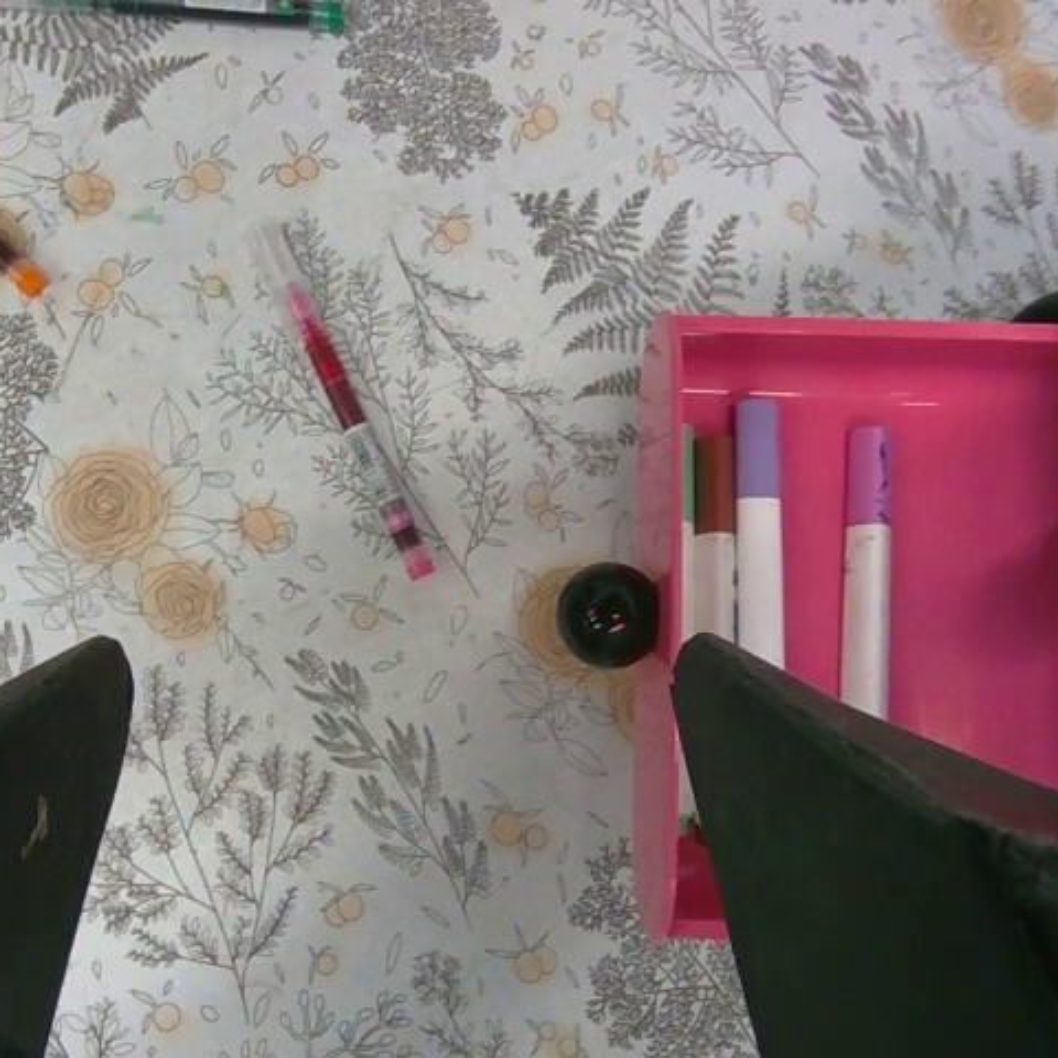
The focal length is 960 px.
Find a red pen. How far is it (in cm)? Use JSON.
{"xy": [270, 236], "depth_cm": 34.5}
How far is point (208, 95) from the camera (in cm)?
35.7
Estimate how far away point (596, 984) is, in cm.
33.1
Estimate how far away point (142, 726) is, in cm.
32.5
